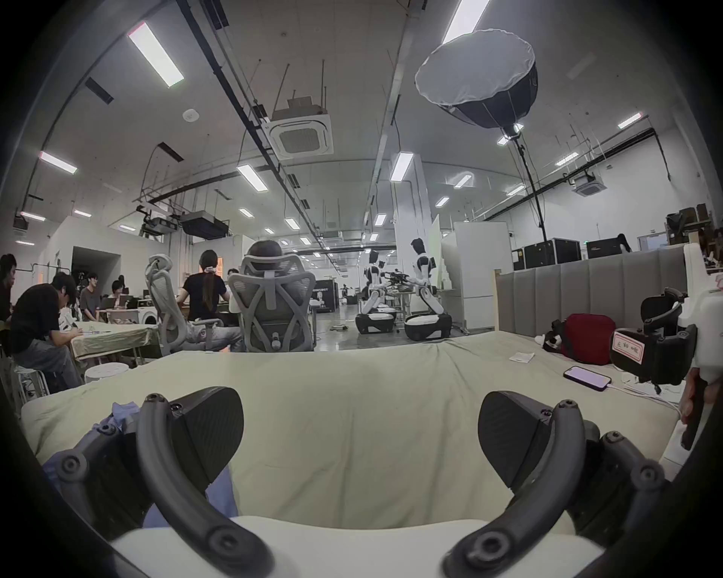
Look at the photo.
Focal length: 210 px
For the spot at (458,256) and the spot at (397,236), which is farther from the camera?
the spot at (397,236)

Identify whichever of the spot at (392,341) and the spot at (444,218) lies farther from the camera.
the spot at (444,218)

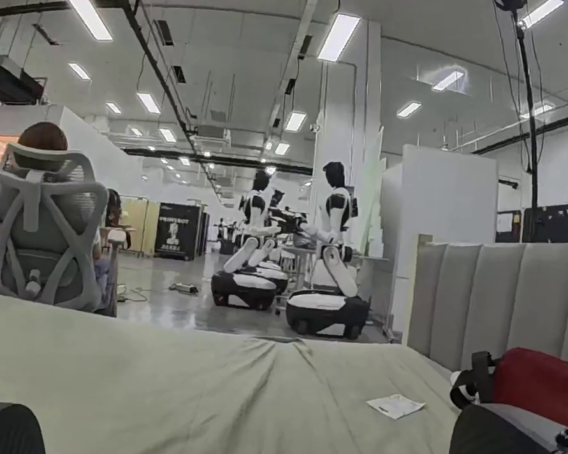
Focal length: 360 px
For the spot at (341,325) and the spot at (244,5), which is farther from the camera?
the spot at (244,5)

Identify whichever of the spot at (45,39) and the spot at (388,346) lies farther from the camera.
the spot at (45,39)

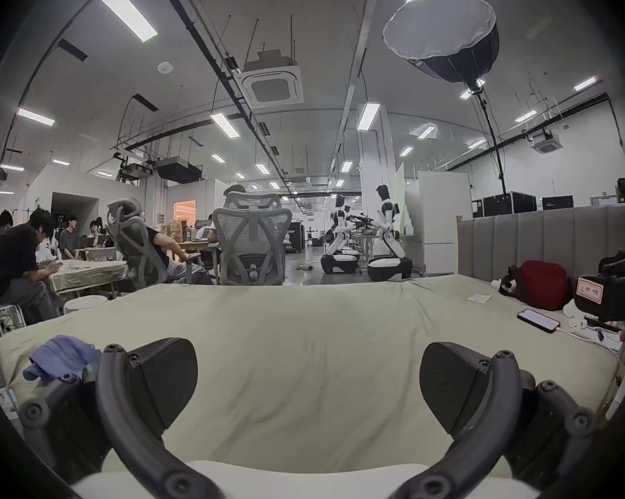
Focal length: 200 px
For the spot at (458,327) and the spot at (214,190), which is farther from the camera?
the spot at (214,190)

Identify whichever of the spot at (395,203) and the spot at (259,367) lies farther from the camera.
the spot at (395,203)

